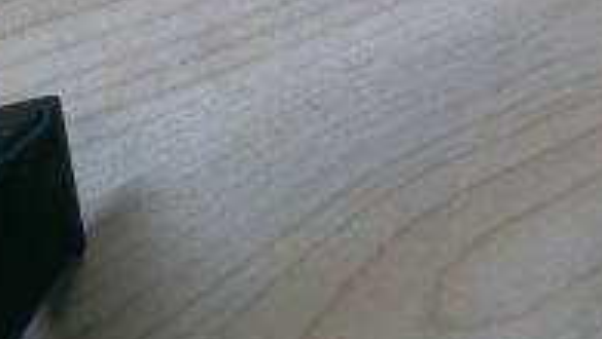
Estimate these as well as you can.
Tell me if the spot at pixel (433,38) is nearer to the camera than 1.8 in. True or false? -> false
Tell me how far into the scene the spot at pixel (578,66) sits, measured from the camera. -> 4.1 in
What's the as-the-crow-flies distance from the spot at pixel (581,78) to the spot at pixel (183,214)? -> 2.6 in
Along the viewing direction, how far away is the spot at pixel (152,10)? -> 4.4 in
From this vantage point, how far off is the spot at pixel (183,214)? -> 4.0 in
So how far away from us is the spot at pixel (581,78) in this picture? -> 4.1 in
